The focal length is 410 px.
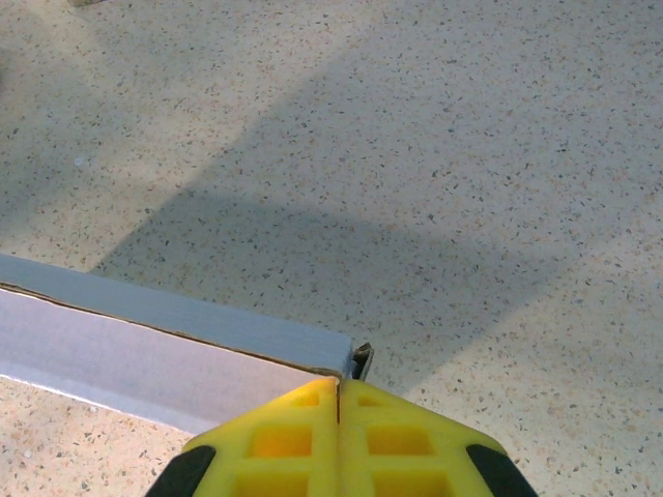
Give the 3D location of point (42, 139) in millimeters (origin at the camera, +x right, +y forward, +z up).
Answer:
(-219, 303, 86)

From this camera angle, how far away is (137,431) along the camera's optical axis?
0.228 metres

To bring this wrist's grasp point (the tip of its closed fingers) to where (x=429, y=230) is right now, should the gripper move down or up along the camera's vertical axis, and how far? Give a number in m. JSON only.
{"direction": "up", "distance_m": 0.049}

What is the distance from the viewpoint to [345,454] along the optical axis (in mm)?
62

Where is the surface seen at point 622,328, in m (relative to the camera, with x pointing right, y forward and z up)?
(0.164, 0.228, -0.043)

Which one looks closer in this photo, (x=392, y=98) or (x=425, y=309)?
(x=425, y=309)

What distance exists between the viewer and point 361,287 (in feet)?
0.810

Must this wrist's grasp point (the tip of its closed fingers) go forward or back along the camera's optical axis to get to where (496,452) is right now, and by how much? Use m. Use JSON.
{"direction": "back", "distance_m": 0.031}

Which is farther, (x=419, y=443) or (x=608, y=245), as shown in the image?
(x=608, y=245)

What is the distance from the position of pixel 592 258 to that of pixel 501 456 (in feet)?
0.741

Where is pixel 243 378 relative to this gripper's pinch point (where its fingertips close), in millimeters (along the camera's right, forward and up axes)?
(-23, 7, 3)

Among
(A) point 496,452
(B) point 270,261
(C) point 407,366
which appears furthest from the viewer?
(B) point 270,261

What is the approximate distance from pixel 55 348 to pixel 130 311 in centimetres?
2.2

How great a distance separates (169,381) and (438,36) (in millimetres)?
311

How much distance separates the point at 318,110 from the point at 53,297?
0.224 metres

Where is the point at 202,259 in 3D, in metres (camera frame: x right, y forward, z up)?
(-0.084, 0.261, -0.004)

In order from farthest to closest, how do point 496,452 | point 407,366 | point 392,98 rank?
point 392,98 → point 407,366 → point 496,452

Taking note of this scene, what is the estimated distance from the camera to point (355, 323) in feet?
0.787

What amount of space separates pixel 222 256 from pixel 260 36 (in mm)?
186

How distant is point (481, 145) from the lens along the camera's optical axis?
0.274 metres

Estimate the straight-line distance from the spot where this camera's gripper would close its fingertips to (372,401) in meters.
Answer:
0.016

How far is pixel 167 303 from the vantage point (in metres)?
0.117

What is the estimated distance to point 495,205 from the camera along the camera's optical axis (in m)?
0.259

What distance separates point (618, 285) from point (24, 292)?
0.284m

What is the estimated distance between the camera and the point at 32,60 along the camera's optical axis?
33.1 centimetres

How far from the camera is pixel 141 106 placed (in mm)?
307
